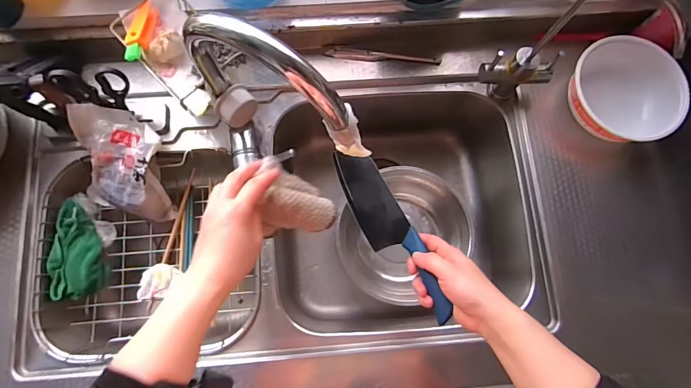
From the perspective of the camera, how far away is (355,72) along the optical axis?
0.65 m

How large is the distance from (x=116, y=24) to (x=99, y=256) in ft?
1.18

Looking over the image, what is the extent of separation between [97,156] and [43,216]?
0.14 meters

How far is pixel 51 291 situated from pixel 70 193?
0.514ft

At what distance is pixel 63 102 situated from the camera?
22.38 inches

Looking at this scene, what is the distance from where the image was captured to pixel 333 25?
620 millimetres

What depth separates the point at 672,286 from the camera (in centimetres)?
65.5

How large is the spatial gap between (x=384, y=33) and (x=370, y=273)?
1.411 feet

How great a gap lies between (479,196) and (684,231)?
1.142 feet

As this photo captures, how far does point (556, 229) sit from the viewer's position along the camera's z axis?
0.61 meters

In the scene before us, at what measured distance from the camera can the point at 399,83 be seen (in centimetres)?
66.4

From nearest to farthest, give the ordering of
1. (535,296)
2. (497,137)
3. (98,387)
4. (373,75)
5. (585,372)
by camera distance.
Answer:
(98,387) → (585,372) → (535,296) → (373,75) → (497,137)

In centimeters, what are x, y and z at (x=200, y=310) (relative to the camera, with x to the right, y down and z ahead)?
(-13.7, 11.0, 36.0)

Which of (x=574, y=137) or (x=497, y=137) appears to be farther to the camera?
(x=497, y=137)

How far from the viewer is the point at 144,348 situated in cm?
34.0

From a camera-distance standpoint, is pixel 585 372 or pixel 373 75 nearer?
pixel 585 372

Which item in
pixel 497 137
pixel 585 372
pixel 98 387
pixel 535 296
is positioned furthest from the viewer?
pixel 497 137

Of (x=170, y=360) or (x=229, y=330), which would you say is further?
(x=229, y=330)

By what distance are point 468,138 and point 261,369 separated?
0.66 m

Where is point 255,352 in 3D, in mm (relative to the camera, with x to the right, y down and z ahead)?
(-136, 238, 570)

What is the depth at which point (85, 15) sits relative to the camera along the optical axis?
0.58 meters

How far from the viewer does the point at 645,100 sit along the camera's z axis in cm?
64.1

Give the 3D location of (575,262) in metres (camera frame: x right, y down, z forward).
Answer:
(0.361, 0.107, 0.597)
